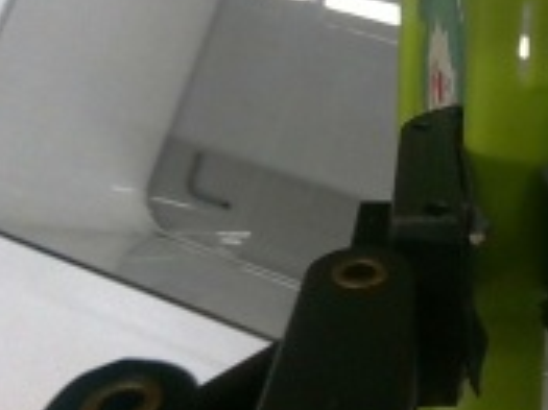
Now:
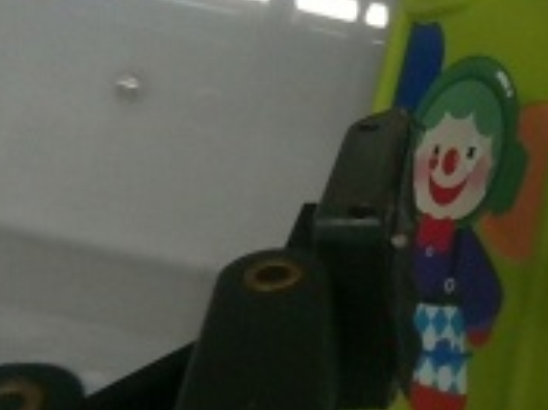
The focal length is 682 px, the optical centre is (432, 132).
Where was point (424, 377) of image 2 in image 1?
out of view
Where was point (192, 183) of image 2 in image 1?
hidden
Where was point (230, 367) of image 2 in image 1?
on the gripper
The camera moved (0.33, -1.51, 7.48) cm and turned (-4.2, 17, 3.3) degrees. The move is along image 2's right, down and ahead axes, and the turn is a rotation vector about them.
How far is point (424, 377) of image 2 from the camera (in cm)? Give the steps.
Match in image 1: out of view, so can't triangulate
Depth ≈ 12.3 cm
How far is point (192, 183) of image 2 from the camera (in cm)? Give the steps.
Match in image 1: hidden, so can't triangulate
Depth ≈ 18.5 cm
